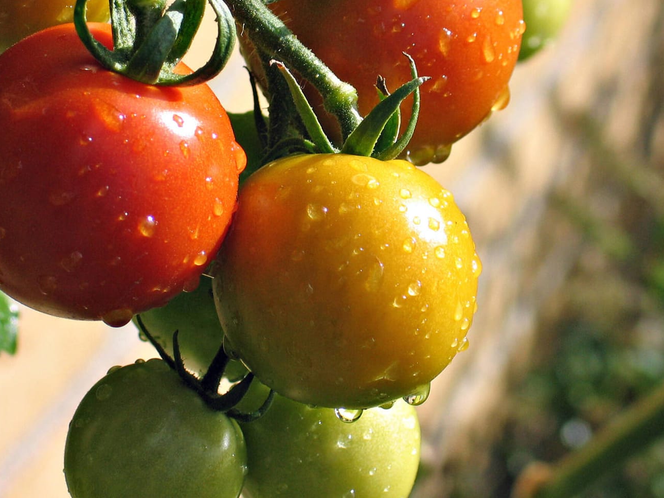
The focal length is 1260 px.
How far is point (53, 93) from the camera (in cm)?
25.8
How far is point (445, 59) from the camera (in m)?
0.300
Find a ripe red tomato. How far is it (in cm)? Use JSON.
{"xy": [90, 181], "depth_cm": 25.5}
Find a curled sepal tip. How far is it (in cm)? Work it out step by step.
Position in the image: (219, 42)
Endpoints: (195, 84), (223, 1)
Span in pixels = √((223 - 195)² + (84 - 1)²) = 88 px
True span ≈ 1.8 cm
Distance = focal length · true span / span in pixels = 1260 · 1.8 / 88 = 25.8 cm
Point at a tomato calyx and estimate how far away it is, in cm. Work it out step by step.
Position in the image: (371, 126)
Endpoints: (300, 117), (416, 121)
Span in pixels = √((416 - 300)² + (121 - 117)²) = 116 px
True span ≈ 2.6 cm
Distance = focal length · true span / span in pixels = 1260 · 2.6 / 116 = 28.2 cm
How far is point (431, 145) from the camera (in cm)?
31.5
